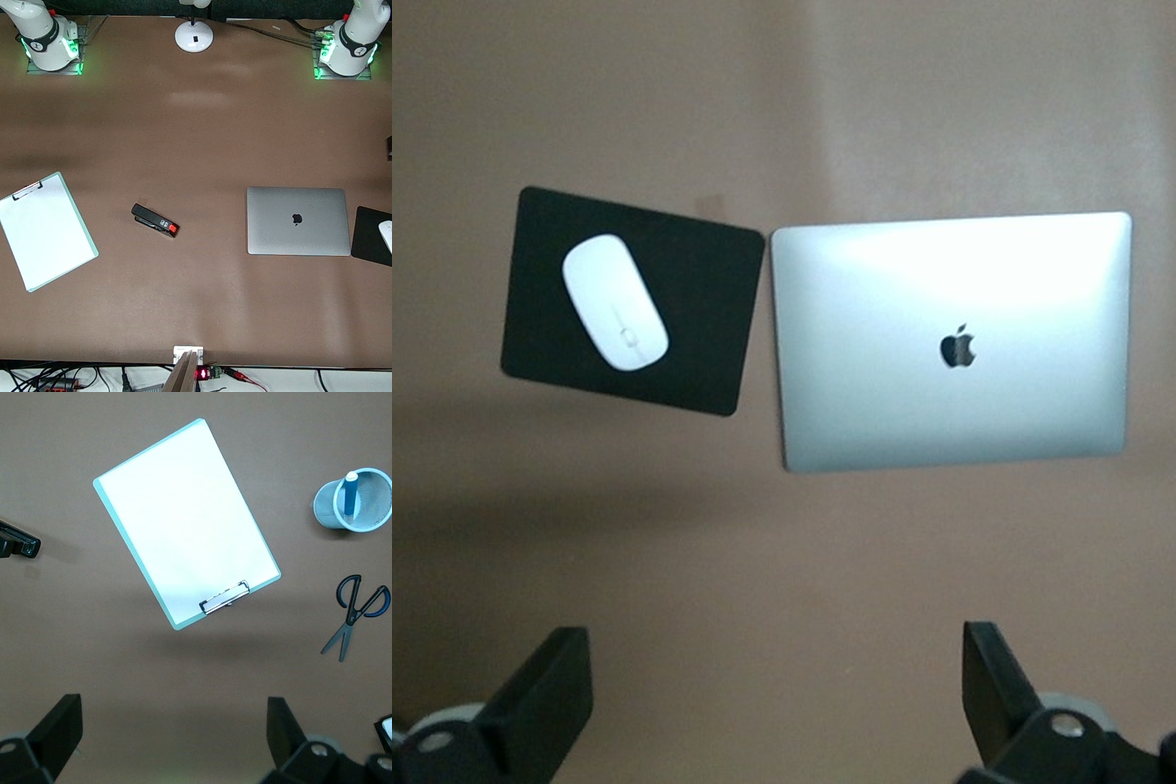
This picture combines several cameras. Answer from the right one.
Less than 0.4 metres from the camera: is that where the laptop at (954,341) is?
No.
Less than 0.4 metres from the camera: is that where the point at (1119,722) is?
No.
Less than 0.3 metres from the camera: is that where the point at (1040,465) is?
No.
Less than 0.4 metres from the camera: is that where the point at (431,474) is?
No.
Less than 0.9 metres from the camera: is that where the point at (806,744) is?
Yes.
